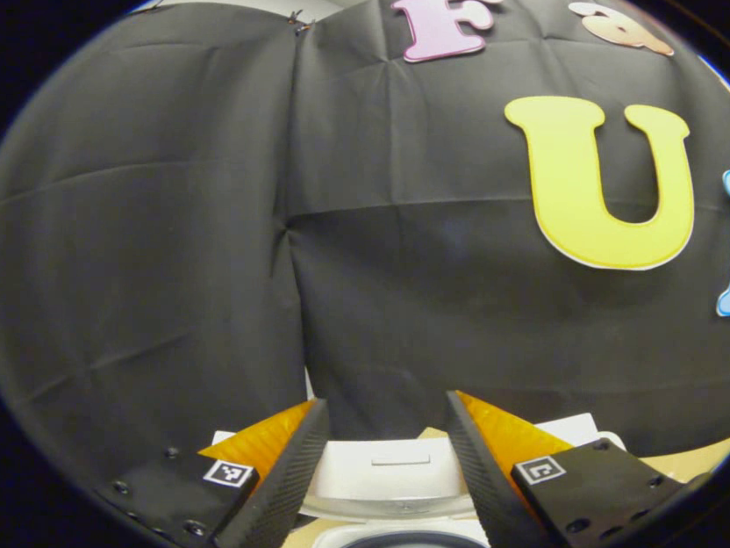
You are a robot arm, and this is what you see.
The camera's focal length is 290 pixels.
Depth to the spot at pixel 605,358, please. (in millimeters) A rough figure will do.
342mm
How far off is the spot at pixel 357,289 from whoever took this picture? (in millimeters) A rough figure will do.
608mm
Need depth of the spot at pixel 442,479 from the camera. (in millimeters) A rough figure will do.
88mm
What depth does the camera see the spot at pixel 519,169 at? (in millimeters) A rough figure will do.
382mm
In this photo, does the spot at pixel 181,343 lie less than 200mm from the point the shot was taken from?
No
